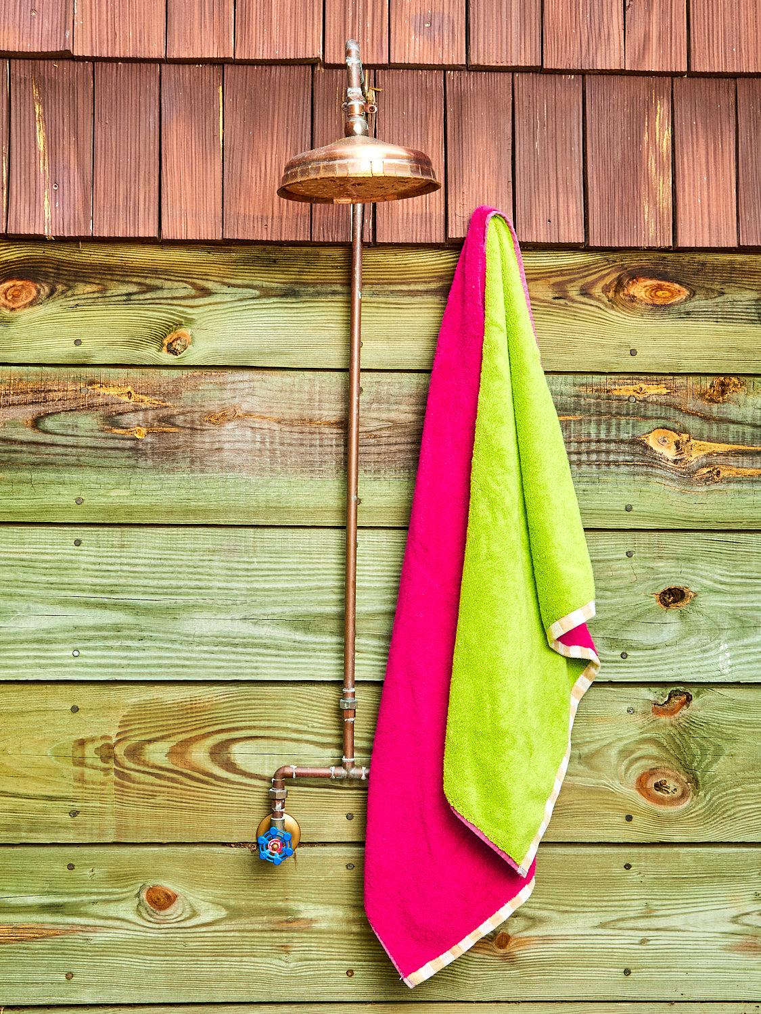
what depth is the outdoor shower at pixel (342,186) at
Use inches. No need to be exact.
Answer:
54 inches
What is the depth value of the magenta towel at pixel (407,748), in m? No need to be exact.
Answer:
1.47 metres
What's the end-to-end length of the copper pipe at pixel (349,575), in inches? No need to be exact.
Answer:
40 inches
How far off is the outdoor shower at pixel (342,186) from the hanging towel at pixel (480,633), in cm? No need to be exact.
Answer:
57 centimetres
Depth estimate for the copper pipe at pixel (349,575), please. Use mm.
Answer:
1507 millimetres
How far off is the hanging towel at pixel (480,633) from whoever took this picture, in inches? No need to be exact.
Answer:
56 inches
